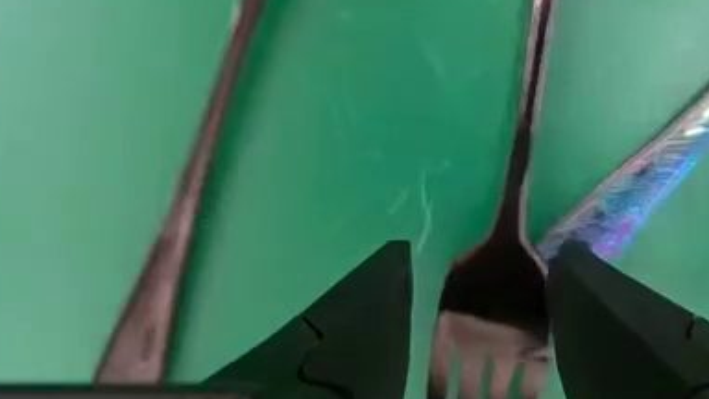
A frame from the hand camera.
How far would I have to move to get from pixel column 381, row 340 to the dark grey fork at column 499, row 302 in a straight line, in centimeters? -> 7.1 cm.
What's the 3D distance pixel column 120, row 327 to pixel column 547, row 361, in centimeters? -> 11.1 cm.
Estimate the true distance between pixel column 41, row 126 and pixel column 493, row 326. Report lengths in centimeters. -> 12.9 cm.
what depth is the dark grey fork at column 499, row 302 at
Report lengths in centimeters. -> 13.9 cm.
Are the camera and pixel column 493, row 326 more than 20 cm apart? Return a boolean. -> False
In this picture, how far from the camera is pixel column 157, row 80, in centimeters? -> 15.6 cm.
